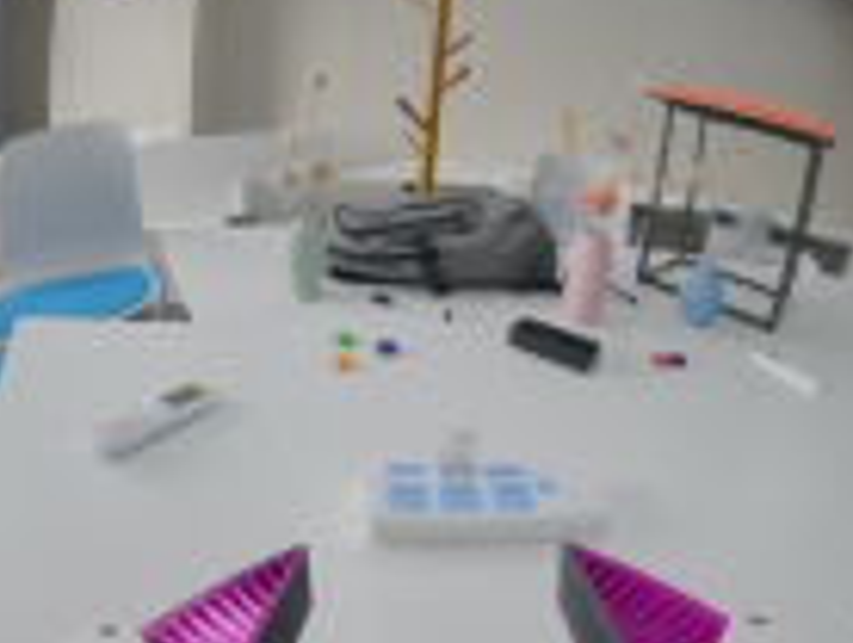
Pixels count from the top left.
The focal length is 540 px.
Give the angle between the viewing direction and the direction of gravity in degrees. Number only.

67

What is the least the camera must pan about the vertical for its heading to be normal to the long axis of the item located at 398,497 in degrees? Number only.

4

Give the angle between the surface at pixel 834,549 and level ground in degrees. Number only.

0

